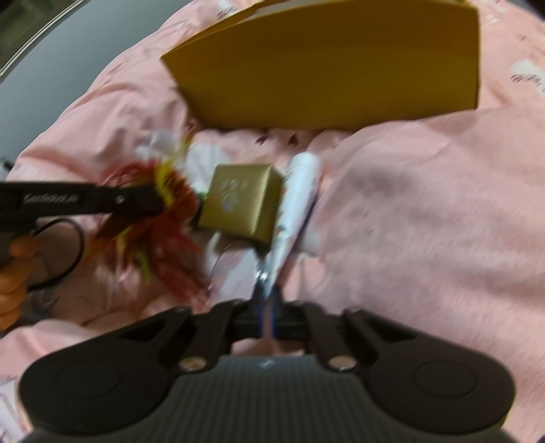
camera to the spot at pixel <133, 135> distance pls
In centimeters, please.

24.5 centimeters

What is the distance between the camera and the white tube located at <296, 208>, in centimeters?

17.5 centimeters

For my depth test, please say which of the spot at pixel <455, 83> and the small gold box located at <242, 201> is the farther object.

the small gold box located at <242, 201>

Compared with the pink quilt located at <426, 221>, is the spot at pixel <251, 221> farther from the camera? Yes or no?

yes

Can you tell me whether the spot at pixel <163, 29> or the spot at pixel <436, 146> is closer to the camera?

the spot at pixel <436, 146>

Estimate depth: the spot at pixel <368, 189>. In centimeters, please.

13.9 centimeters

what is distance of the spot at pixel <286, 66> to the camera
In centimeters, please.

17.5 centimeters

